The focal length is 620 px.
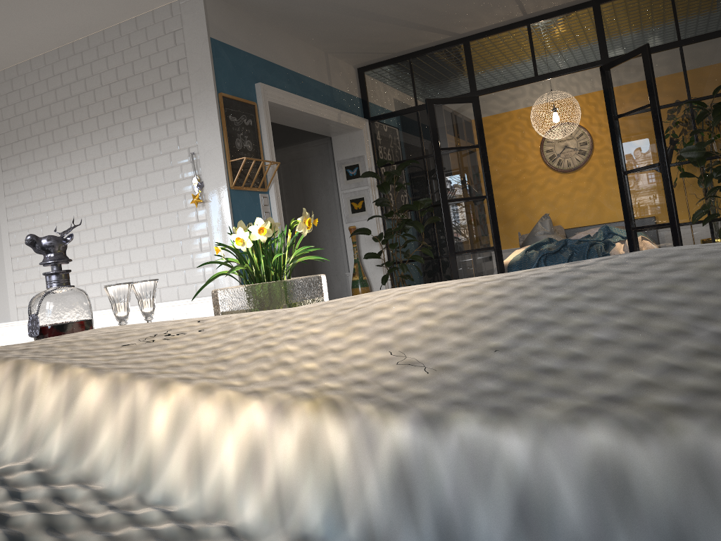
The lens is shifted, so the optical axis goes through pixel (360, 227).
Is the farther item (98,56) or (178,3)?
(98,56)

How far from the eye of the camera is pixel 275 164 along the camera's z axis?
546 cm

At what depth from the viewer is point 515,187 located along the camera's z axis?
30.5 feet

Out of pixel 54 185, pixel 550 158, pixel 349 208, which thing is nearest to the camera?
pixel 54 185

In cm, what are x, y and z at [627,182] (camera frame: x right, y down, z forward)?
(262, -45, 612)

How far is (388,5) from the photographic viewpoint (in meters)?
5.72

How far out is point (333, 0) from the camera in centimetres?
545

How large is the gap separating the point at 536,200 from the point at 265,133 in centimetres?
511

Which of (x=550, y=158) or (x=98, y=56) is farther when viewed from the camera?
(x=550, y=158)

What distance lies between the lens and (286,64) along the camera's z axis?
5.95 meters

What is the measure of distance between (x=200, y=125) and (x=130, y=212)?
1012mm

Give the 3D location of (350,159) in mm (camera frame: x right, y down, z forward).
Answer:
(-112, -803, 7318)

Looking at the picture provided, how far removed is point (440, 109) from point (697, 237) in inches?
110

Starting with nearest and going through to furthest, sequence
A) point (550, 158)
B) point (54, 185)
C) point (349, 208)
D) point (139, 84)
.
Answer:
point (139, 84)
point (54, 185)
point (349, 208)
point (550, 158)

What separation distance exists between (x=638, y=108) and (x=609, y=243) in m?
1.70

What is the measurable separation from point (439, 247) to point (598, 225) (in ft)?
9.69

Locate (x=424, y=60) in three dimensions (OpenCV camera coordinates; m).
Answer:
(0.72, -1.90, 7.08)

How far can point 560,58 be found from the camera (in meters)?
6.43

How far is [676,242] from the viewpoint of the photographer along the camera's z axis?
18.4 ft

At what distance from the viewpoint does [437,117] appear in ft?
21.7

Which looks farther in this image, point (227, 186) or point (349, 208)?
point (349, 208)

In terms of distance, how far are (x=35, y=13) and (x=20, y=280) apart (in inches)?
97.9

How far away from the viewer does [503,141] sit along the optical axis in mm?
9358
